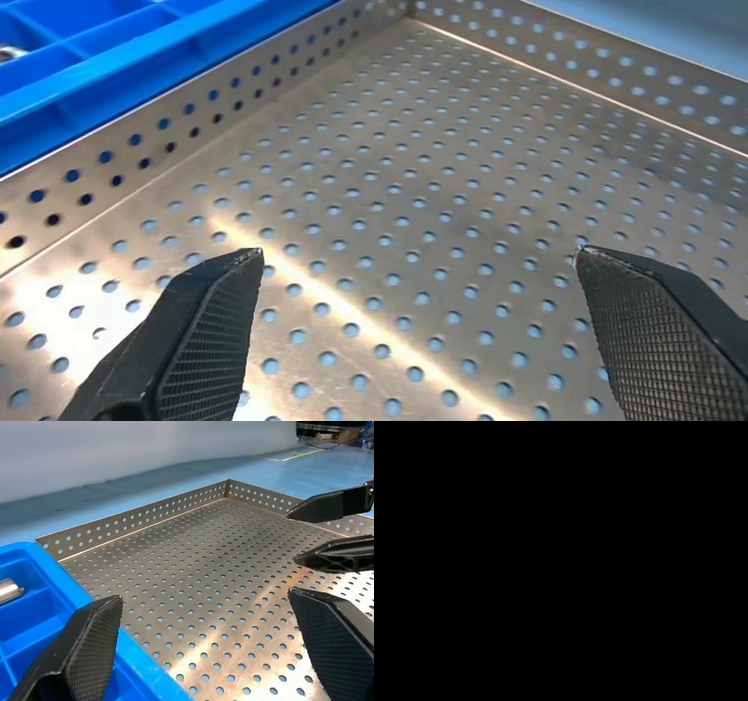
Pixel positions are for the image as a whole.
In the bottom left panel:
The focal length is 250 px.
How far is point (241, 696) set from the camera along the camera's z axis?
0.195 metres

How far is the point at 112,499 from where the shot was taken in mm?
538

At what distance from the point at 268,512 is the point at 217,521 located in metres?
0.116

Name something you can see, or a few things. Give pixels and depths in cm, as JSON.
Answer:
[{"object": "steel floor", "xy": [200, 578], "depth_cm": 31.6}]

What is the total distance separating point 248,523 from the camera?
45.2cm

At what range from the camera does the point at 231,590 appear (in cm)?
29.8

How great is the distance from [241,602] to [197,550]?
0.387 ft

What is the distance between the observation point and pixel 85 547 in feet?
1.207

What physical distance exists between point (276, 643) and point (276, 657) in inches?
0.54

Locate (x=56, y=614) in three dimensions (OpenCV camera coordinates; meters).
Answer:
(-0.133, 0.055, 0.249)

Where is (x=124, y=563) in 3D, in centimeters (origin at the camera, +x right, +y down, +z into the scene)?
(-8.6, 0.4, 34.0)

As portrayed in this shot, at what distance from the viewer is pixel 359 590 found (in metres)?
0.309

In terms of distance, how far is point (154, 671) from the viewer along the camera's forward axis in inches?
5.78

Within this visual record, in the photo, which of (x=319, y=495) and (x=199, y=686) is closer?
(x=199, y=686)

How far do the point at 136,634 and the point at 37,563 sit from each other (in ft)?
0.390

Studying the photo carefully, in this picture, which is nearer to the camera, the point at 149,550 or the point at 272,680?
the point at 272,680

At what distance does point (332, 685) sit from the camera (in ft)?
0.249
